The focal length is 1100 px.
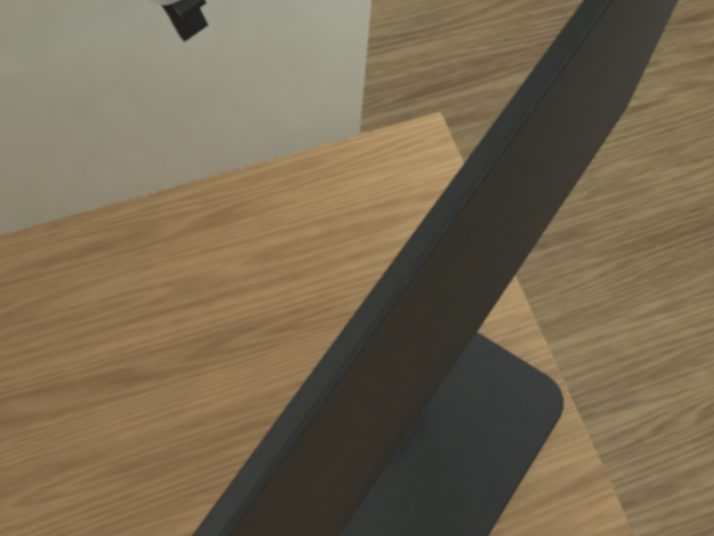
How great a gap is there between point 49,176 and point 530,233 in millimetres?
692

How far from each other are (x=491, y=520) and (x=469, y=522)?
0.017m

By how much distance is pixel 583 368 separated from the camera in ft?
6.219

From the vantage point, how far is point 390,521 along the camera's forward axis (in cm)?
81.8

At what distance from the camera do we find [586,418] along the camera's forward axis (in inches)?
73.11

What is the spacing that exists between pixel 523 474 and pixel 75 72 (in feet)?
1.920

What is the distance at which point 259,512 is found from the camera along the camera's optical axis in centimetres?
38.1

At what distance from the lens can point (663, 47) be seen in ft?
7.213

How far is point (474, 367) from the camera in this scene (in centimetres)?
87.4

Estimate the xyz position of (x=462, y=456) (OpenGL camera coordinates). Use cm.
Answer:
(8.1, -14.5, -84.2)

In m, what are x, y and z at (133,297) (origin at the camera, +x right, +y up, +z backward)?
(-0.182, -0.024, -0.897)

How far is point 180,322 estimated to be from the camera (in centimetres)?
89.0

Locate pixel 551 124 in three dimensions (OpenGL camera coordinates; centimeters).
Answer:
(8.9, 6.6, -49.9)

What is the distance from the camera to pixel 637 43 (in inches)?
25.21

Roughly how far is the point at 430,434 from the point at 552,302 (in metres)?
1.138

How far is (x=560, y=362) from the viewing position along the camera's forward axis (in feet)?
6.229
